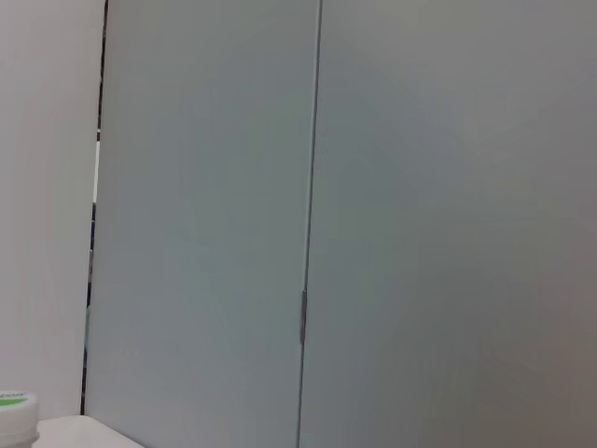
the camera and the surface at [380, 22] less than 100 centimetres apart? yes
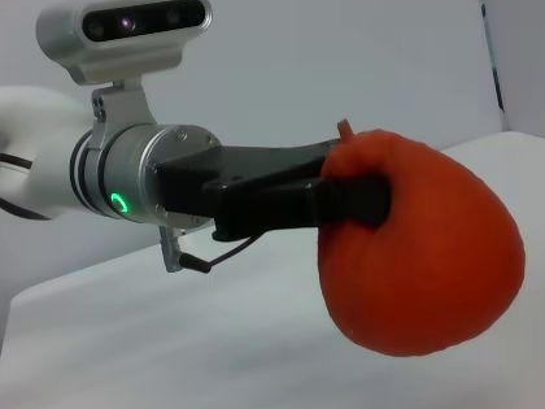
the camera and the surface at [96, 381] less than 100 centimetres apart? yes
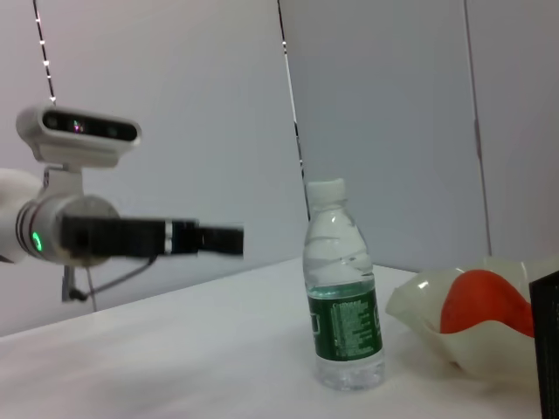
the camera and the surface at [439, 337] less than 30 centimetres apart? no
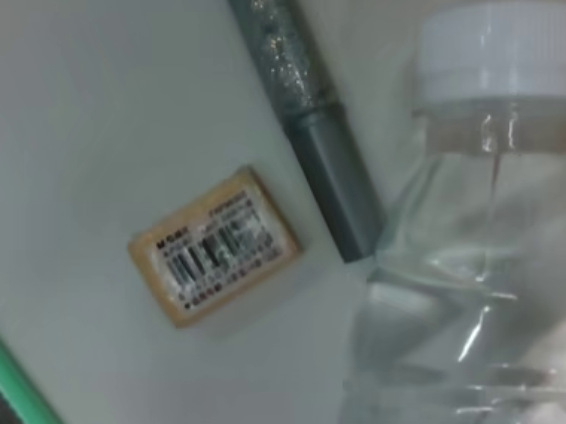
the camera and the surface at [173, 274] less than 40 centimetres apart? yes
